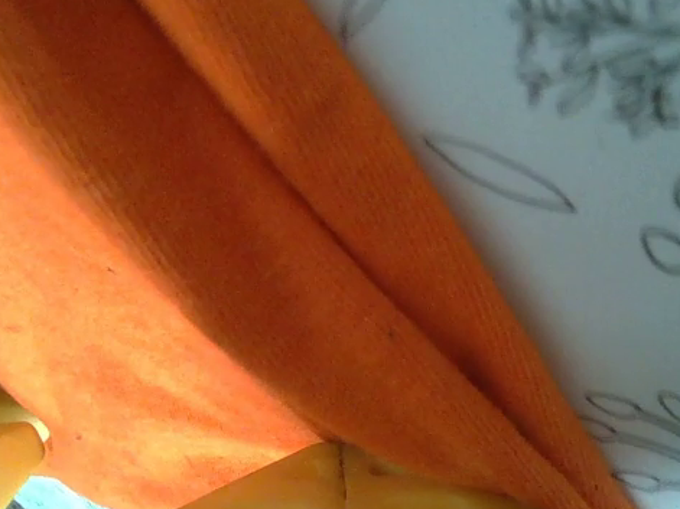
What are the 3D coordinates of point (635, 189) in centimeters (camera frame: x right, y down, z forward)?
(2.3, -0.5, 4.3)

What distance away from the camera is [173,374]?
0.323 ft

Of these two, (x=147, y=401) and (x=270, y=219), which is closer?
(x=270, y=219)

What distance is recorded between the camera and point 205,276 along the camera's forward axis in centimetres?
6.5

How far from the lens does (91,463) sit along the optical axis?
0.17 meters

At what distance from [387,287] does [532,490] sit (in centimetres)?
2.9

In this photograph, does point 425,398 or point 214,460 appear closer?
point 425,398

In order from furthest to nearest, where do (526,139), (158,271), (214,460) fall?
(214,460)
(158,271)
(526,139)

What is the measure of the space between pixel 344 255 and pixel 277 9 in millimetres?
26

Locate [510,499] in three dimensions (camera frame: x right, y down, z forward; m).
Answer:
(0.021, 0.030, 0.069)

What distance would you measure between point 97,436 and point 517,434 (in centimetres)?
12.2

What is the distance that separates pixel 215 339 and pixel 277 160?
1.09 inches

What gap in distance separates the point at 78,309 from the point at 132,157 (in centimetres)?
5.8

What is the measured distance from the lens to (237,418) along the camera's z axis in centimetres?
9.5

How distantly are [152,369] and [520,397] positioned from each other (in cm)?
6.8

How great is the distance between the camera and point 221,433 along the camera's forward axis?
0.10 metres

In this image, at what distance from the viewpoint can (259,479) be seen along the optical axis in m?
0.08

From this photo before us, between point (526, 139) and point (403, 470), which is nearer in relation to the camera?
point (526, 139)

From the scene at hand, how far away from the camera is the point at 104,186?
62mm

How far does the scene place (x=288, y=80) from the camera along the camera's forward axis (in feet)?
0.17

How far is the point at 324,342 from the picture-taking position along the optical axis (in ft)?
0.22

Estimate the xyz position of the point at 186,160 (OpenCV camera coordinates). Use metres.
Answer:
(-0.016, -0.010, 0.060)

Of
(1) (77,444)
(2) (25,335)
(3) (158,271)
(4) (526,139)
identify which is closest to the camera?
(4) (526,139)
